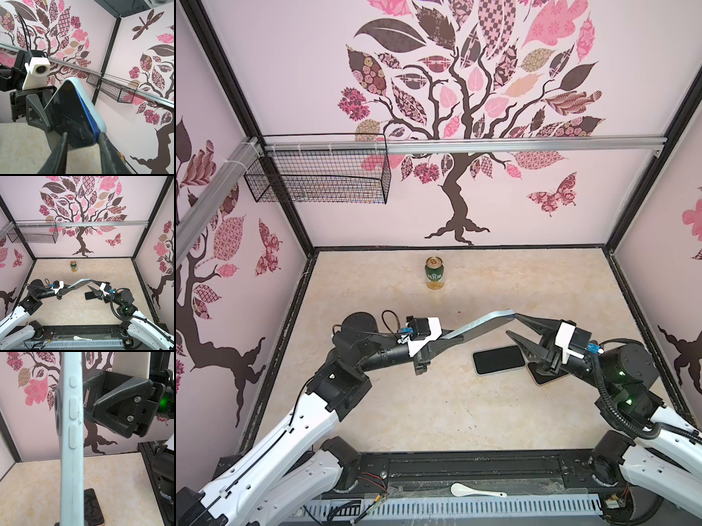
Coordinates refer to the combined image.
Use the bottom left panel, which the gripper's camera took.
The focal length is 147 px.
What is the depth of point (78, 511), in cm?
6.2
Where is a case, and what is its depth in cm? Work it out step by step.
Location: (71, 458)
Edge pixels: (60, 461), (83, 460)
Apparent span = √((83 − 60)² + (461 − 460)²) = 23 px
True span ≈ 1.0 cm
Distance = focal length × true span ÷ apparent span = 147 × 1.0 ÷ 23 = 6.4 cm
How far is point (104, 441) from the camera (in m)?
0.783
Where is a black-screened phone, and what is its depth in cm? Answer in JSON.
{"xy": [93, 510], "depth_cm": 47.6}
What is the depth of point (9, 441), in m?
0.912
